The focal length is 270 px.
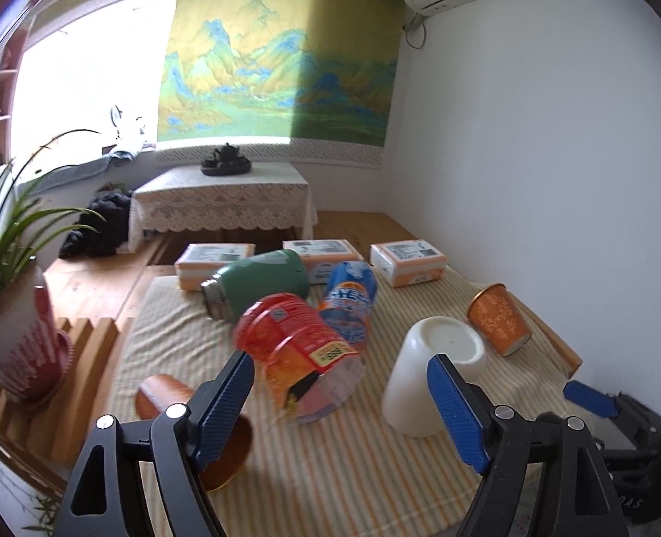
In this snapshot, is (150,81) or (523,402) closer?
(523,402)

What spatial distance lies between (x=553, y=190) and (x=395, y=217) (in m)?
1.16

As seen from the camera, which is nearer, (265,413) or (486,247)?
(265,413)

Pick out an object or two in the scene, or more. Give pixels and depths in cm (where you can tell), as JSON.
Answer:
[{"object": "green flask", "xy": [255, 284], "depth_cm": 30.0}, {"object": "striped tablecloth", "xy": [322, 475], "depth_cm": 17.4}, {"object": "red-labelled clear jar", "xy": [297, 353]}, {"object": "blue can", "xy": [351, 301], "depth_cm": 28.8}, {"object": "copper cup", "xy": [231, 455], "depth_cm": 17.4}, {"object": "potted plant", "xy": [19, 333]}]

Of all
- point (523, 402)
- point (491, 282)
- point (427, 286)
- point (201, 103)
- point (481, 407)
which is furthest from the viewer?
point (201, 103)

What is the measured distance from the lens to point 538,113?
66.6 centimetres

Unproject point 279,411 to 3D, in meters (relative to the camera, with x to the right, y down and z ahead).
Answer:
(-0.049, 0.132, 0.226)

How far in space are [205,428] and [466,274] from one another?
1.30 m

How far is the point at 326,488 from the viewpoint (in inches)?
6.43

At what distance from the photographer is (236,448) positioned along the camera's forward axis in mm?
178

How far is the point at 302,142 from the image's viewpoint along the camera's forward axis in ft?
5.14

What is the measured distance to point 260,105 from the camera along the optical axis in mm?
1382

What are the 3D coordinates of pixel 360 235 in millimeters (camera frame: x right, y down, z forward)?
(166, -187, 1519)

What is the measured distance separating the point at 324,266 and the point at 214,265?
0.16 metres

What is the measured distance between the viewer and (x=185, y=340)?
286mm

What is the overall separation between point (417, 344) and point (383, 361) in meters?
0.12

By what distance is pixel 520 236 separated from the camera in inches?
33.82

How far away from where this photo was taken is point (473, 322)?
35.0 cm
